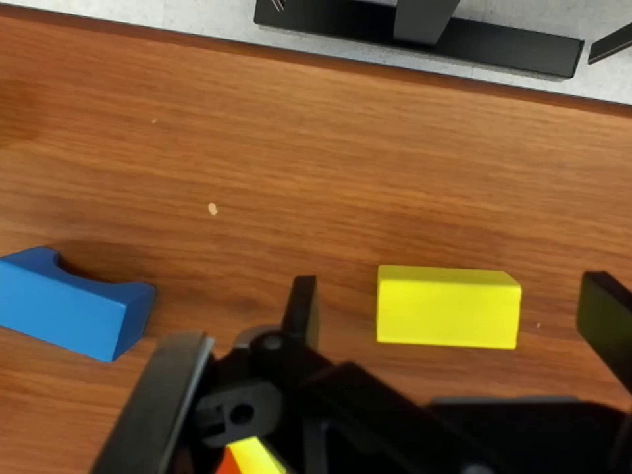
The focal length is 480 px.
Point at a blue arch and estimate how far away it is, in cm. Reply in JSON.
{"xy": [66, 307], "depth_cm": 21.7}
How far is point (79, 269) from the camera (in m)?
0.25
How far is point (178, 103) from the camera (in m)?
0.23
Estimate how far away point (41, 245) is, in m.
0.24
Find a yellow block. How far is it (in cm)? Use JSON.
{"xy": [447, 309], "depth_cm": 17.0}
